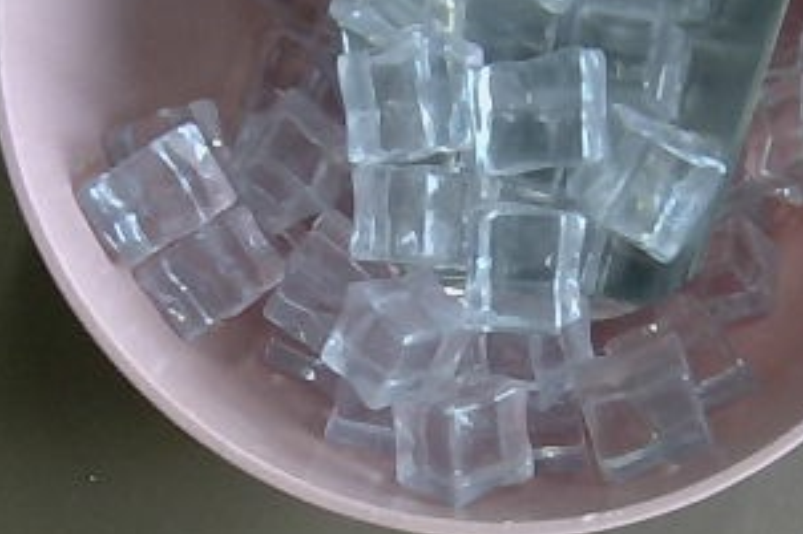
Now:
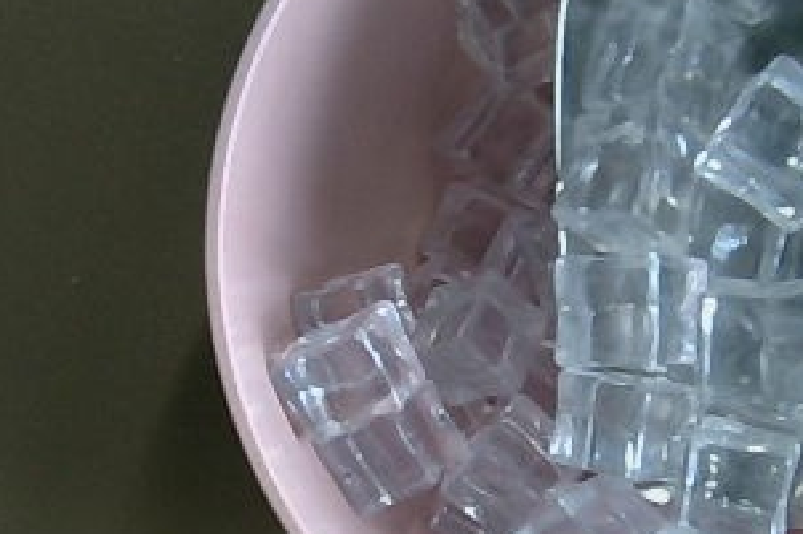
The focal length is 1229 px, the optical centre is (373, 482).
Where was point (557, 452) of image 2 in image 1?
[356, 247]
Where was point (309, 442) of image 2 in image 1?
[127, 270]
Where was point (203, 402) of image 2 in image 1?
[48, 271]
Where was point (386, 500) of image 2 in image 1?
[209, 323]
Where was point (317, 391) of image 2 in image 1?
[131, 220]
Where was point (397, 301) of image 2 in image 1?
[204, 127]
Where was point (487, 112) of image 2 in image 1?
out of view
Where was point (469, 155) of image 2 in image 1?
out of view
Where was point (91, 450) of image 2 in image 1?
out of view
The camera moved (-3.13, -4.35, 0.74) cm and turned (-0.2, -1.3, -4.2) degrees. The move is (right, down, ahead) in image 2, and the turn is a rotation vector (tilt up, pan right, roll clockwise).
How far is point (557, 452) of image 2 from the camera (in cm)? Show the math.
Same point in image 1: (356, 247)
Lens distortion: small
Corrected for the turn = (356, 247) rotated by (0.2, 1.3, 4.2) degrees = (401, 243)
Shift in y = 243 - 452 = -209 px
Pixels from centre = 243 - 482 = -239 px
Depth = (focal length × move down - pixels from centre × move ahead) / shift = (1229 × (-4.35) - (-239) × 0.74) / (-209) = (-5346.15 - (-176.86)) / (-209) = -5169.29 / (-209) = 24.7 cm
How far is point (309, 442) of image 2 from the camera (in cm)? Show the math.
Same point in image 1: (127, 270)
Lens distortion: small
Corrected for the turn = (127, 270) rotated by (0.2, 1.3, 4.2) degrees = (172, 250)
Shift in y = 250 - 442 = -192 px
Pixels from centre = 250 - 482 = -232 px
Depth = (focal length × move down - pixels from centre × move ahead) / shift = (1229 × (-4.35) - (-232) × 0.74) / (-192) = (-5346.15 - (-171.68)) / (-192) = -5174.47 / (-192) = 27.0 cm
